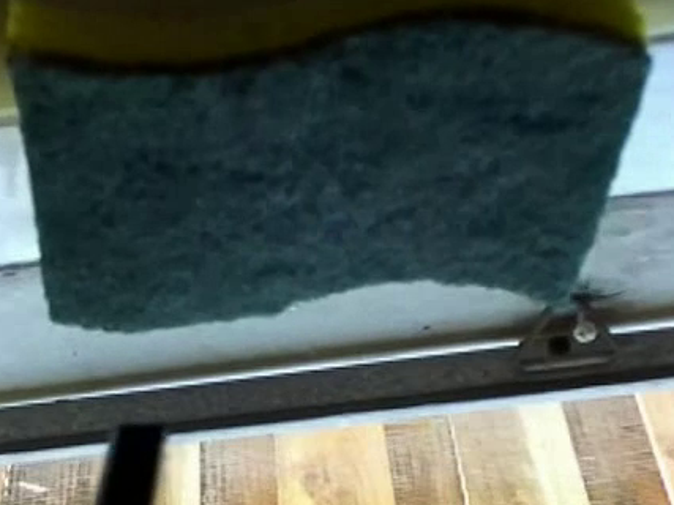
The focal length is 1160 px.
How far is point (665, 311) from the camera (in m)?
0.356
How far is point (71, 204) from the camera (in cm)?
23.3
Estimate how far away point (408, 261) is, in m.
0.252
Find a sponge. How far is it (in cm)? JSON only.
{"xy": [332, 142], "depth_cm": 22.8}
